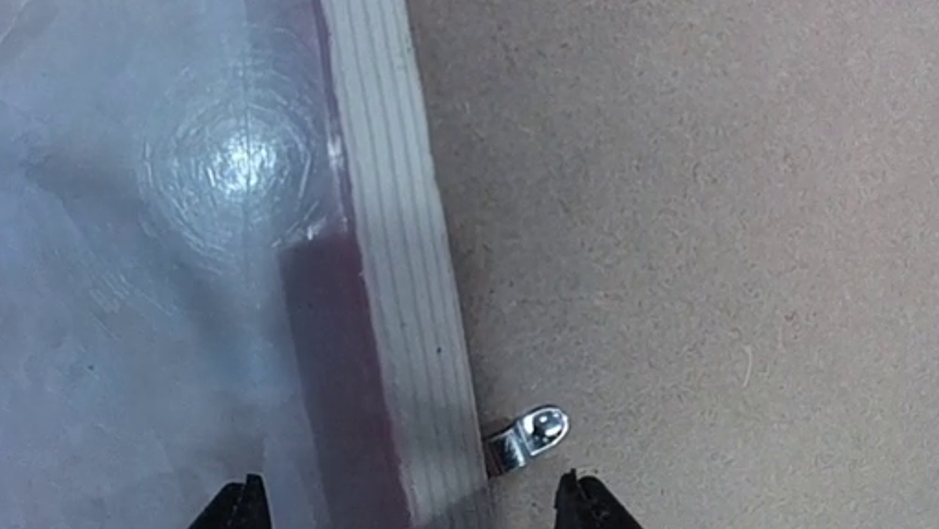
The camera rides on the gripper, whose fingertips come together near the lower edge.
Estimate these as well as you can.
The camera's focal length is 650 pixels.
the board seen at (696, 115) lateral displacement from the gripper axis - 5.9cm to the right
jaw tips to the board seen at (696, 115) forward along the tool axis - 5.4cm
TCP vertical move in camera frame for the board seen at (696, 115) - up
